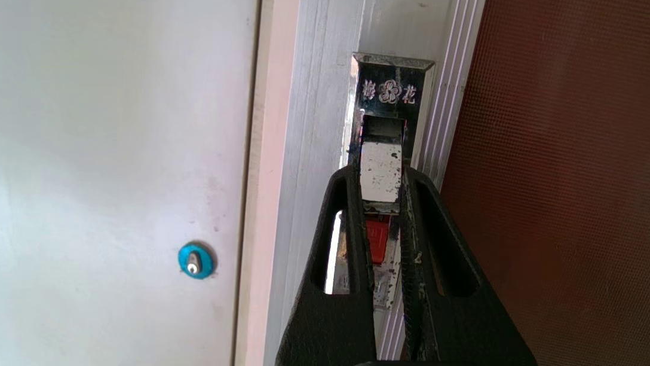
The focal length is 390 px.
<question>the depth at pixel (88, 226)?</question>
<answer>Pixel (88, 226) sits about 0.503 metres away.</answer>
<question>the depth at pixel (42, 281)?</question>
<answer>Pixel (42, 281) sits about 0.554 metres away.</answer>
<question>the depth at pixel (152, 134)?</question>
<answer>Pixel (152, 134) sits about 0.439 metres away.</answer>
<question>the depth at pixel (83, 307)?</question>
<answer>Pixel (83, 307) sits about 0.552 metres away.</answer>
